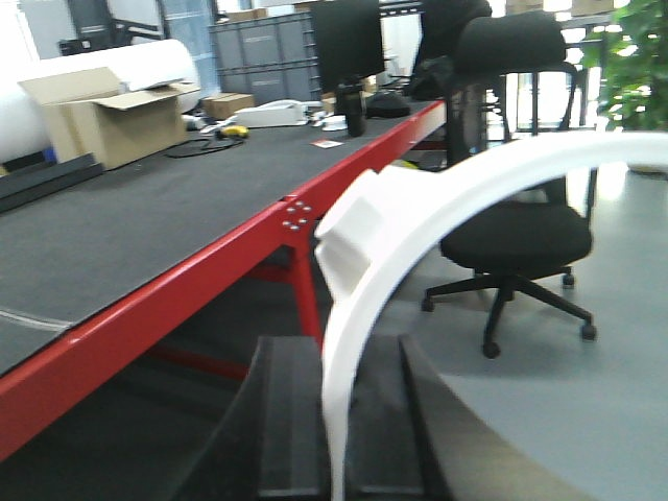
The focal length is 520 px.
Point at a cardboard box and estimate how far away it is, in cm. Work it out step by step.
Position in the image: (102, 122)
Endpoints: (41, 108), (185, 130)
Size in the image = sqrt((185 - 41)^2 + (130 - 108)^2) = 146 px
Physical size ≈ 50.7 cm
Distance = focal length * physical size / size in the image = 520 * 50.7 / 146 = 180.6 cm
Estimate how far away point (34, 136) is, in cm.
177.3
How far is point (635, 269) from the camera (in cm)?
205.6
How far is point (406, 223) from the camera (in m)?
0.101
